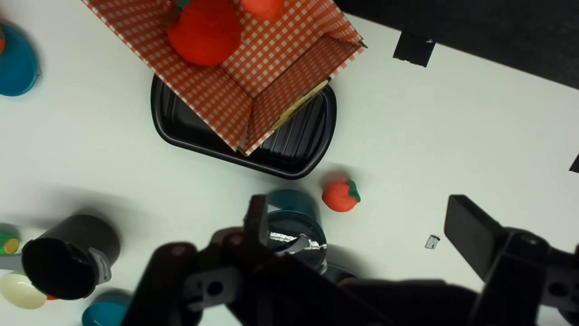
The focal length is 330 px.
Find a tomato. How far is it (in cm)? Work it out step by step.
Pixel: (340, 196)
Opposite edges: (323, 201), (357, 190)
Size in the image = √((357 − 323)² + (201 − 190)²) = 36 px
True size ≈ 5.3 cm
Depth = focal length × true size ÷ size in the image = 330 × 5.3 ÷ 36 = 48.6 cm
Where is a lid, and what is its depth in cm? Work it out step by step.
Pixel: (19, 68)
Opposite edges: (18, 33), (18, 95)
Size in the image = 95 − 33 = 62 px
True size ≈ 8.5 cm
Depth = focal length × true size ÷ size in the image = 330 × 8.5 ÷ 62 = 45.2 cm
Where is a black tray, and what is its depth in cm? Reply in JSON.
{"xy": [288, 155], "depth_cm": 51.6}
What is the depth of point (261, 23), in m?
0.42
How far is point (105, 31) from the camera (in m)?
0.46
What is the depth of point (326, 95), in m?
0.46
